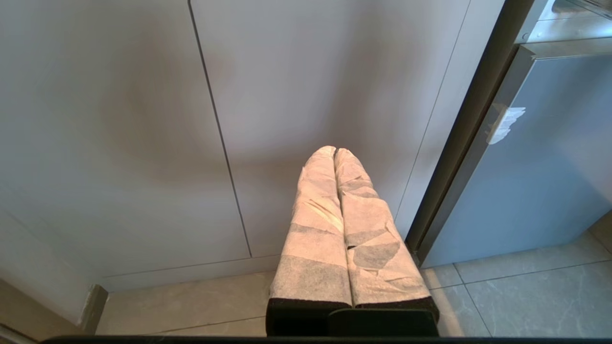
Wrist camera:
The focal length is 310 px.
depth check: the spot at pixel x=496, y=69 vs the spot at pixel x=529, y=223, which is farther spot at pixel x=529, y=223
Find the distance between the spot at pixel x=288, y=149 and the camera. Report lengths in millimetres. 682
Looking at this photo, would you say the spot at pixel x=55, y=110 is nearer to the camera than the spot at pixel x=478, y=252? yes
